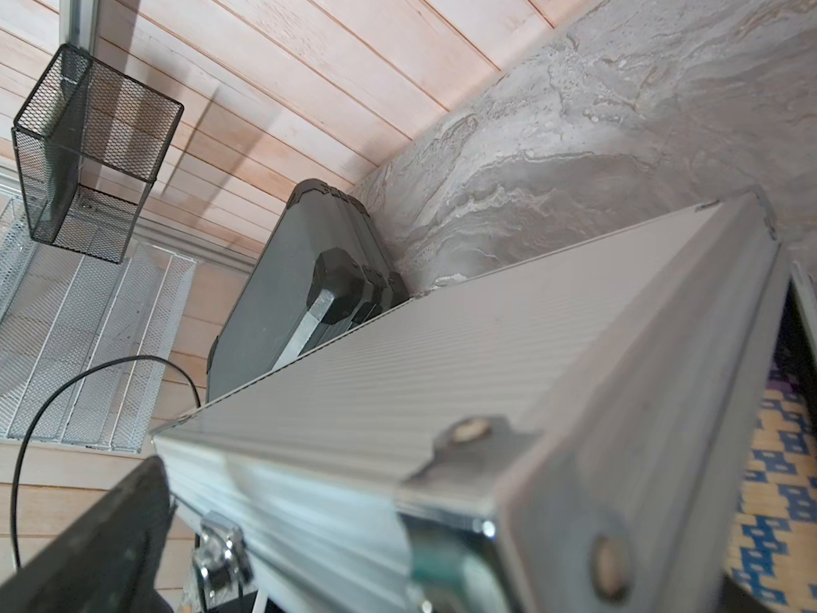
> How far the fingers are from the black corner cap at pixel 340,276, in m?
roughly 0.272 meters
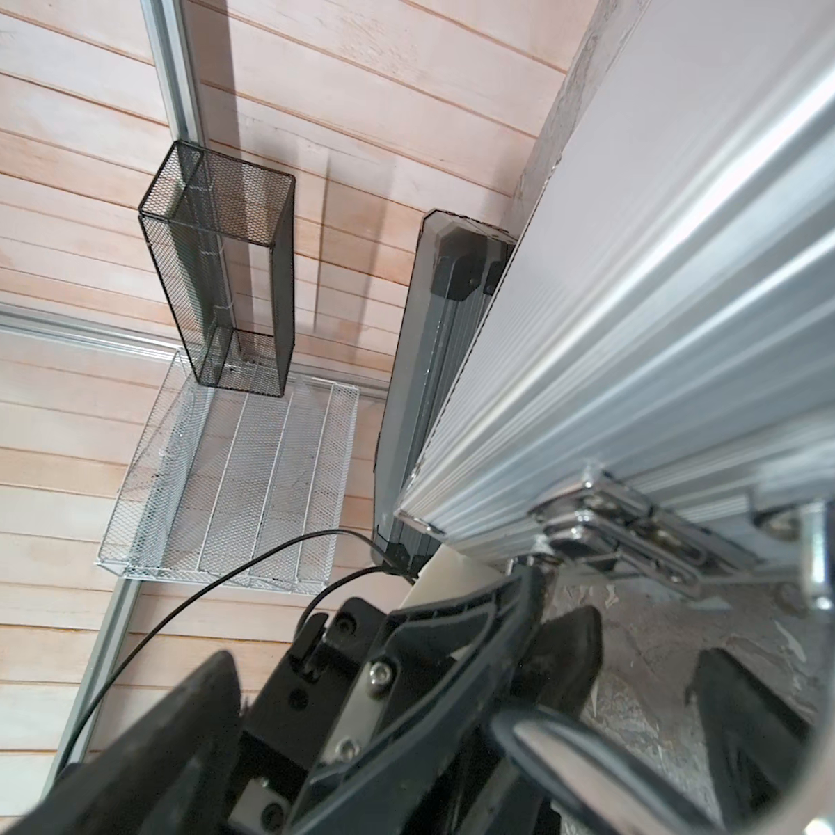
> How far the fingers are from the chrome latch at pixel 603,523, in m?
roughly 0.041 meters
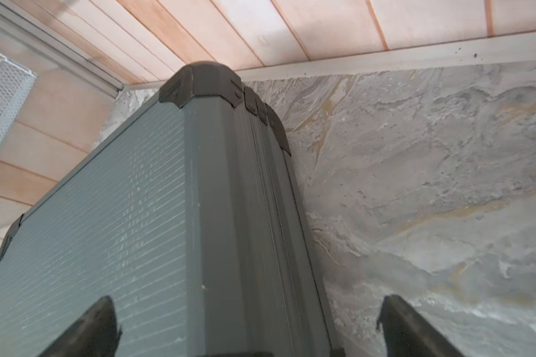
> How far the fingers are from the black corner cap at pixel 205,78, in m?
roughly 0.120 meters
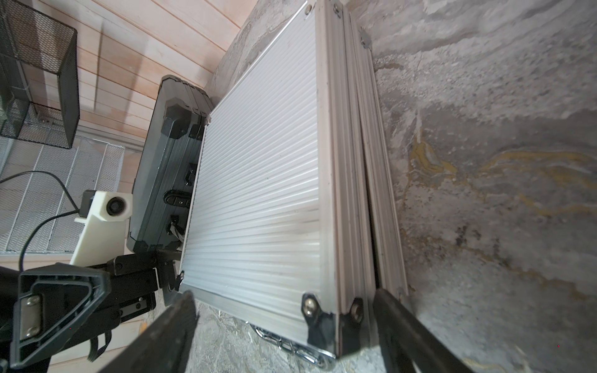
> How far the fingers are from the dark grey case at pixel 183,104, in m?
roughly 0.356 meters
